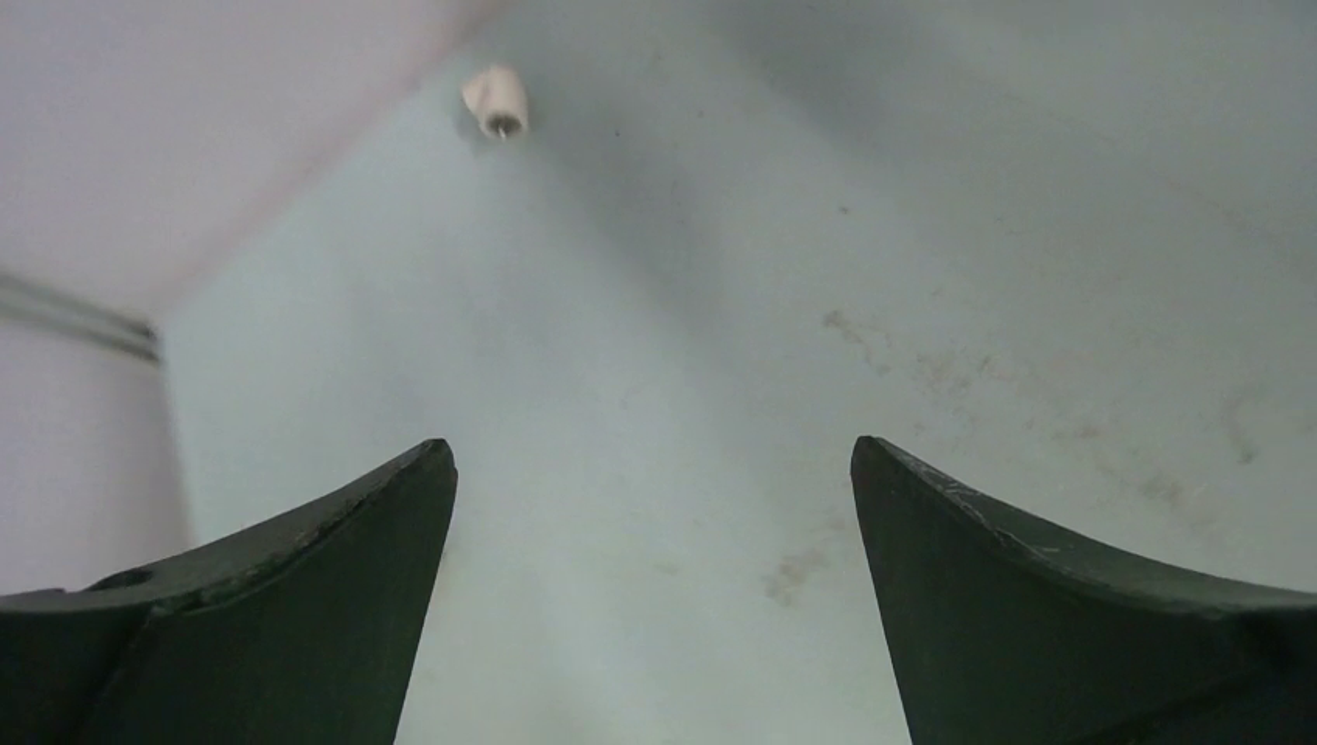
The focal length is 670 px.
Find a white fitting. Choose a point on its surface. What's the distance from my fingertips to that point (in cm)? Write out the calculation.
Where the fingertips would meet: at (652, 453), depth ≈ 14.9 cm
White fitting: at (491, 92), depth ≈ 52.2 cm
Forward = object depth − fingertip depth = 52.2 − 14.9 = 37.3 cm
Right of the fingertips ≈ -13.3 cm
Down from the fingertips ≈ -23.9 cm
Distance = √(forward² + right² + down²) = √(37.3² + (-13.3)² + (-23.9)²) = 46.3 cm
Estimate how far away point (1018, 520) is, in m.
0.100
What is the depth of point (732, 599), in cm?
35.8
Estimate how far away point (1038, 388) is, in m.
0.330
